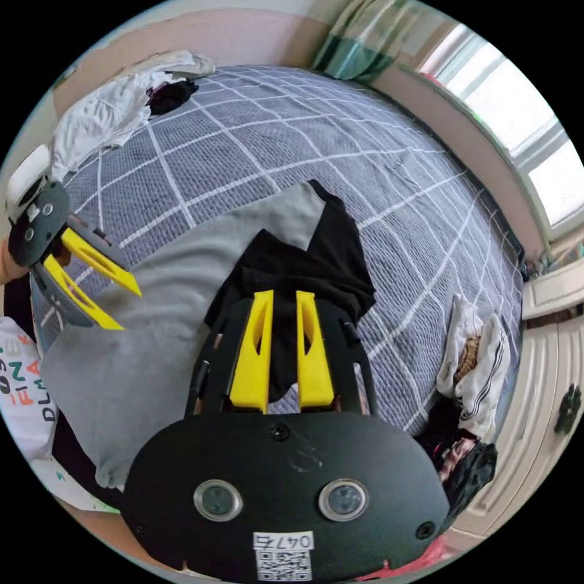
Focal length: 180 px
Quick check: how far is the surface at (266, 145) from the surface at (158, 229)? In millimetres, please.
My estimate is 286 millimetres.
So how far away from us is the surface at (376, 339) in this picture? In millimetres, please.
Depth: 262 millimetres.
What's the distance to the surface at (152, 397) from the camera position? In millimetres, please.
Maybe 169 millimetres.
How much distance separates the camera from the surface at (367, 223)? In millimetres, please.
Around 320 millimetres.
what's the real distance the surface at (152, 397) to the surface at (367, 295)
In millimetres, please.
~353 millimetres
